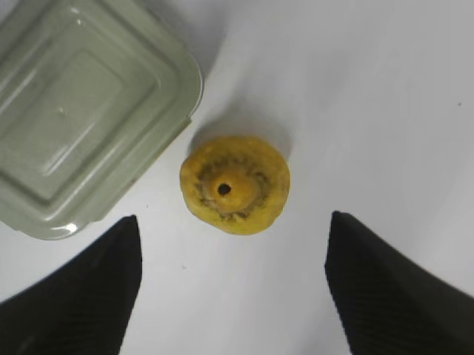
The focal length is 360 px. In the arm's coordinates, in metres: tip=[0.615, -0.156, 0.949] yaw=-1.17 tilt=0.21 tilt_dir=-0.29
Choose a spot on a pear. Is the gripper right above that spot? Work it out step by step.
Pear: pixel (235, 185)
Going straight down, the gripper lands at: (211, 167)
Gap right in the picture ~ 0.010 m
Gap up in the picture ~ -0.004 m
Picture right, in the arm's axes = (cos(yaw), sin(yaw)) = (cos(-1.17), sin(-1.17)) = (0.390, -0.921)
Picture up, in the arm's axes = (-sin(yaw), cos(yaw)) = (0.921, 0.390)
Move = gap right * picture right + gap up * picture up = 0.010 * (0.390, -0.921) + (-0.004) * (0.921, 0.390) = (0.000, -0.011) m
New position = tip + move = (0.615, -0.156) + (0.000, -0.011) = (0.615, -0.167) m
Length of the move = sqrt(0.000**2 + (-0.011)**2) = 0.011 m
Lined up (within 0.02 m)? 0.011 < 0.02, so yes
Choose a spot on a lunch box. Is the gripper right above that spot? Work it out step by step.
Lunch box: pixel (82, 112)
Going straight down, the gripper lands at: (211, 167)
Gap right in the picture ~ -0.068 m
Gap up in the picture ~ 0.031 m
Picture right, in the arm's axes = (cos(yaw), sin(yaw)) = (cos(-1.17), sin(-1.17)) = (0.390, -0.921)
Picture up, in the arm's axes = (-sin(yaw), cos(yaw)) = (0.921, 0.390)
Move = gap right * picture right + gap up * picture up = -0.068 * (0.390, -0.921) + 0.031 * (0.921, 0.390) = (0.002, 0.075) m
New position = tip + move = (0.615, -0.156) + (0.002, 0.075) = (0.617, -0.081) m
Length of the move = sqrt(0.002**2 + 0.075**2) = 0.075 m
Lined up (within 0.02 m)? 0.075 >= 0.02, so no
